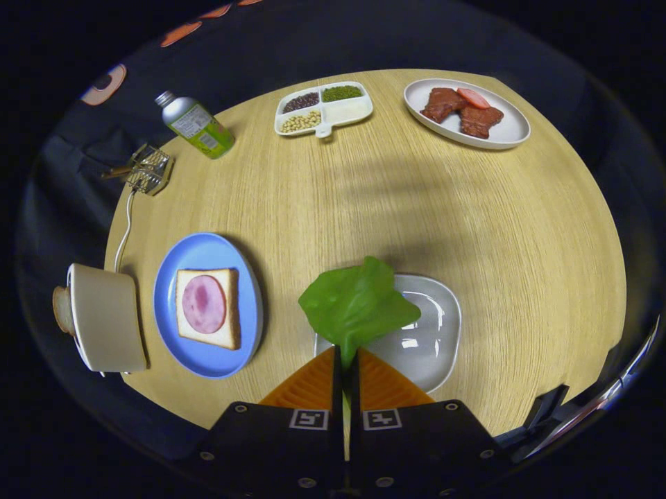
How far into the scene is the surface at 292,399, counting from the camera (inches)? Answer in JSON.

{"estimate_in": 3}

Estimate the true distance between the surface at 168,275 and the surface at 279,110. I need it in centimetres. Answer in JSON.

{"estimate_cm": 37}

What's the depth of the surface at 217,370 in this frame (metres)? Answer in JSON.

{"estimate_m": 0.22}

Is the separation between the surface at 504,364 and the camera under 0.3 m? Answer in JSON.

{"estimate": true}

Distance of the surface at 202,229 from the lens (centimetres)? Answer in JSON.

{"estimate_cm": 31}

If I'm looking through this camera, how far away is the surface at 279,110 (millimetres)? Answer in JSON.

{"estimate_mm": 334}

